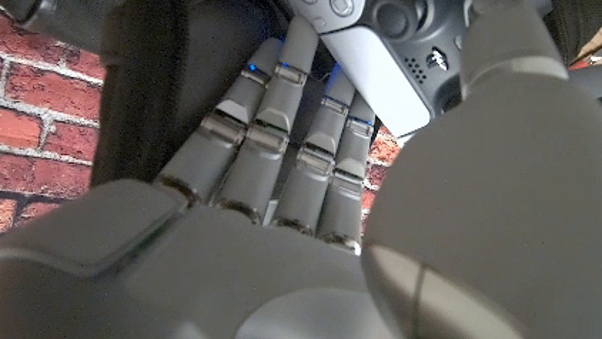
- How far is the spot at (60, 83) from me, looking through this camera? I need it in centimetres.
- 56.9 centimetres.
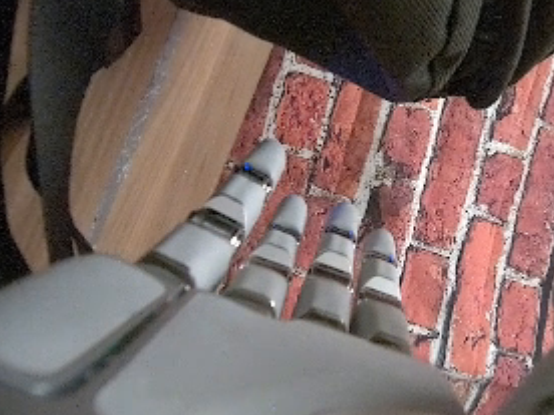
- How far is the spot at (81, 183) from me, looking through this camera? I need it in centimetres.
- 28.1 centimetres.
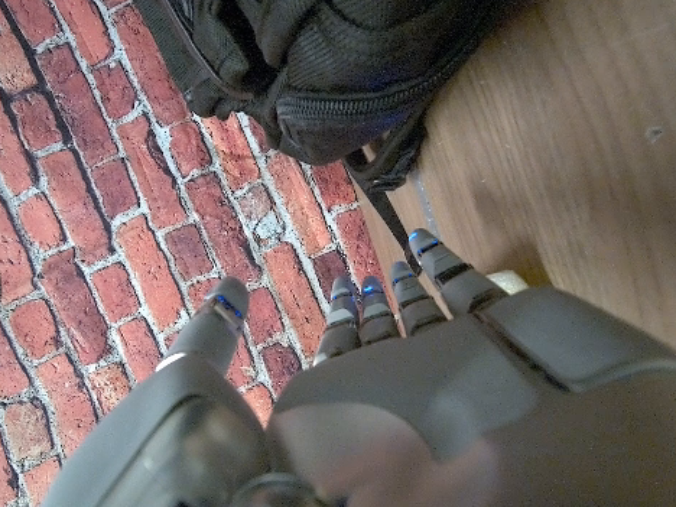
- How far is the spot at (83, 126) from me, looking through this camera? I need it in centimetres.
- 54.0 centimetres.
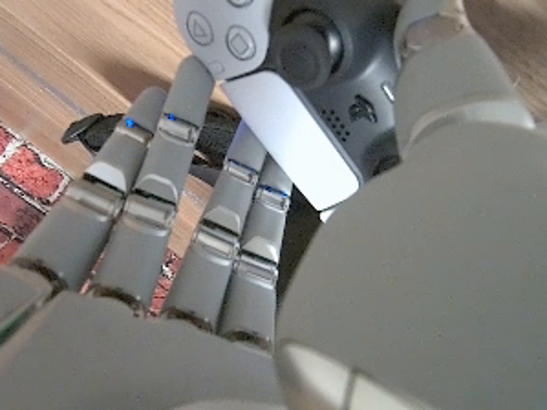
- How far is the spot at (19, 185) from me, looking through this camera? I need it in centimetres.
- 67.2 centimetres.
